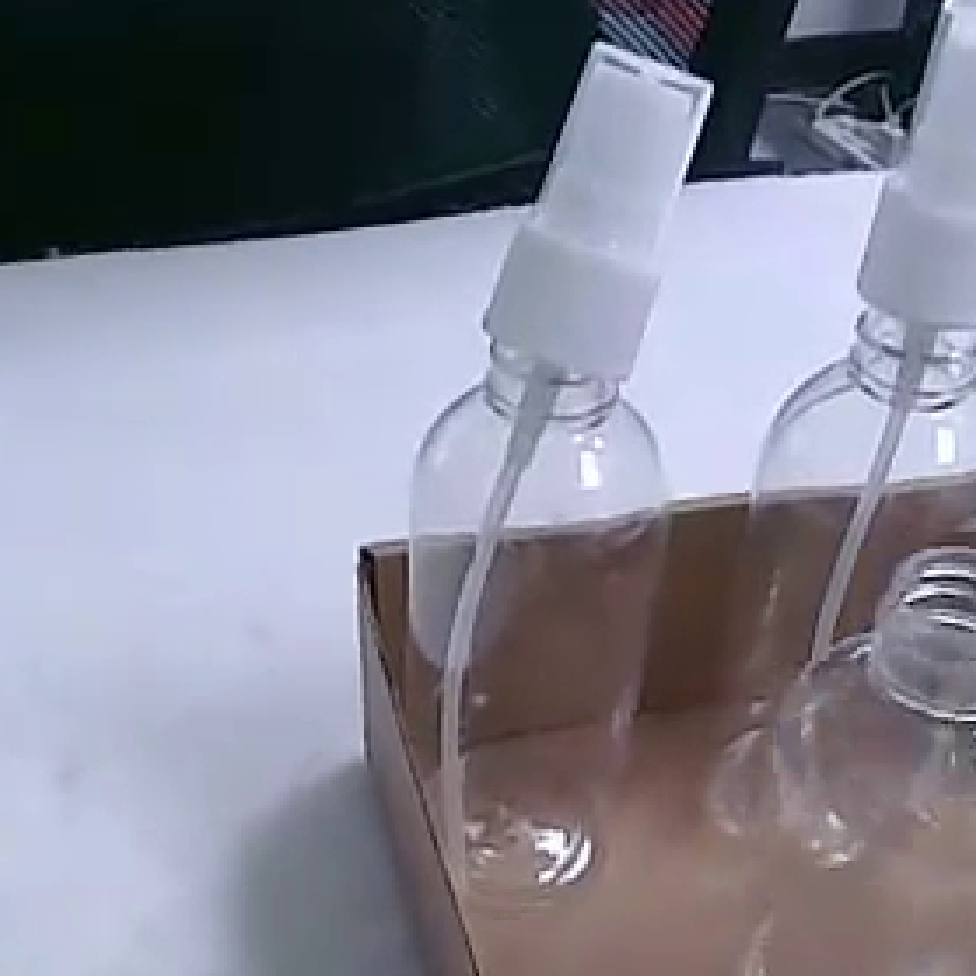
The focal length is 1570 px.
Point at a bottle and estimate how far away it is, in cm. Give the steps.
Location: (540, 488)
Edge pixels: (419, 459), (663, 484)
Apparent size = sqrt((663 - 419)^2 + (484 - 459)^2) = 245 px
Actual size ≈ 4.0 cm
Distance from the camera = focal length * actual size / apparent size = 1570 * 4.0 / 245 = 25.6 cm
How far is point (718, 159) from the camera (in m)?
0.754
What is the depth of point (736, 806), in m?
0.327
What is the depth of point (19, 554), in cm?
39.1
